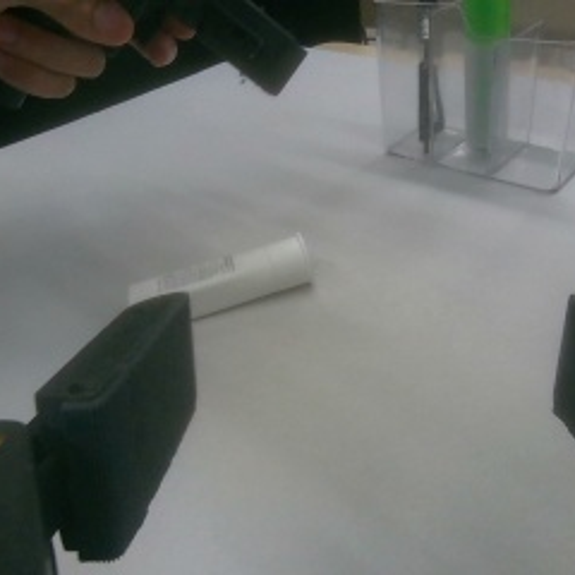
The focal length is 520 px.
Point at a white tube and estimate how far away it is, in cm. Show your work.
Pixel: (231, 281)
Endpoints: (214, 259), (228, 308)
Apparent size = sqrt((228 - 214)**2 + (308 - 259)**2) = 51 px
Physical size ~ 2.5 cm
Distance from the camera = focal length * physical size / apparent size = 520 * 2.5 / 51 = 25.5 cm
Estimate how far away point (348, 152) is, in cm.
39.1
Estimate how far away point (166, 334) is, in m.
0.085
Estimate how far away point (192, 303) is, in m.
0.252
